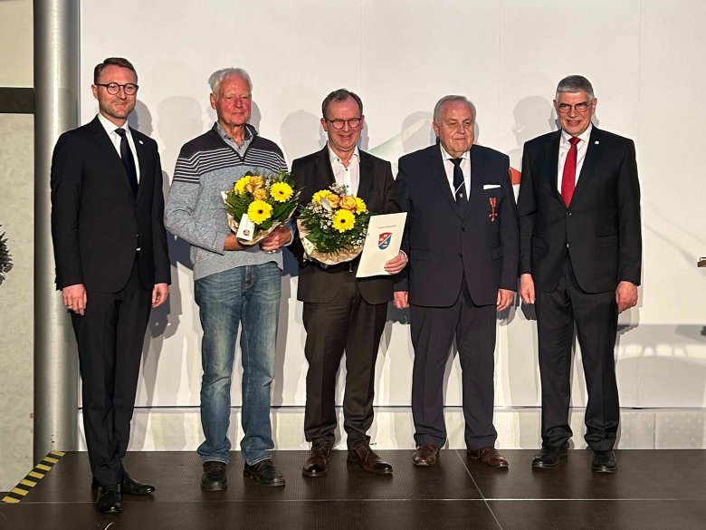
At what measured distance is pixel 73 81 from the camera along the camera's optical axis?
563 centimetres

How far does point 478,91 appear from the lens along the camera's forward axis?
231 inches

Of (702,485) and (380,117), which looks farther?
(380,117)

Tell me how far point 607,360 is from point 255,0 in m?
3.01

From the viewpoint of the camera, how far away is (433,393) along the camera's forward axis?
530 cm

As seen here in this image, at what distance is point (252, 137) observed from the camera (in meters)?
4.92

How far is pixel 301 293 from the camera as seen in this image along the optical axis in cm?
511

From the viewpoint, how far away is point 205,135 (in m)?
4.87

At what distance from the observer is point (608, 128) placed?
591cm

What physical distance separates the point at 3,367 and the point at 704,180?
15.0 ft

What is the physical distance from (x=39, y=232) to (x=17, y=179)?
409mm

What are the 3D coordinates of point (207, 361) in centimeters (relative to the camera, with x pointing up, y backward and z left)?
(-50, -481, 75)

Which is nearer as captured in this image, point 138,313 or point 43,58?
point 138,313

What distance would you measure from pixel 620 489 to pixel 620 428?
102cm

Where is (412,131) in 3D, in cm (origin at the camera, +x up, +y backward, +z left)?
(84, -590, -37)

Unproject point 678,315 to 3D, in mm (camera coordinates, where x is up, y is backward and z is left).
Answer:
(-322, -5969, -2070)

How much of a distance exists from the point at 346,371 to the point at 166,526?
180cm

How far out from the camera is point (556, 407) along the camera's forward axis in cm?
534

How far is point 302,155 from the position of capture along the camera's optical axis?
5.89 m

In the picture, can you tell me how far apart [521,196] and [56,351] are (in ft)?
9.58

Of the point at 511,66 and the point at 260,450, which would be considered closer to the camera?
the point at 260,450
